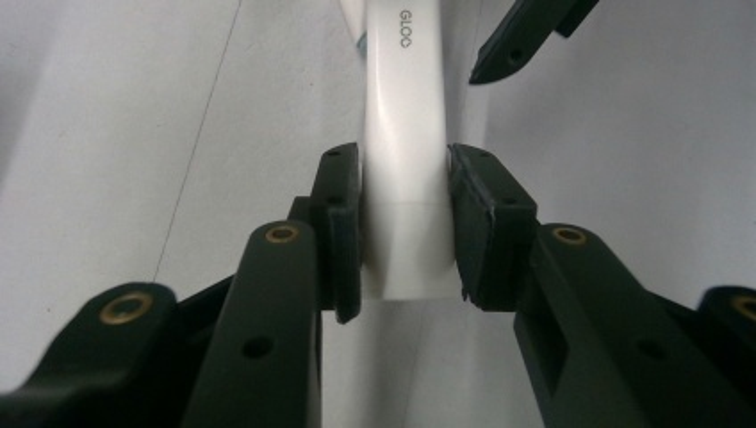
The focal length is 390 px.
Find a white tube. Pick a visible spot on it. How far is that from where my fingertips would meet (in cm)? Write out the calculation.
Where the fingertips would meet: pixel (395, 197), depth ≈ 10.8 cm
White tube: pixel (410, 270), depth ≈ 7.9 cm
Forward = object depth − fingertip depth = 7.9 − 10.8 = -2.9 cm
Right of the fingertips ≈ 0.2 cm
Down from the fingertips ≈ 1.6 cm
Total distance = √(forward² + right² + down²) = √((-2.9)² + 0.2² + 1.6²) = 3.3 cm
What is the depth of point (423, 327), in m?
0.12
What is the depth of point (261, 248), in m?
0.07
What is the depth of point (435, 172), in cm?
8.4
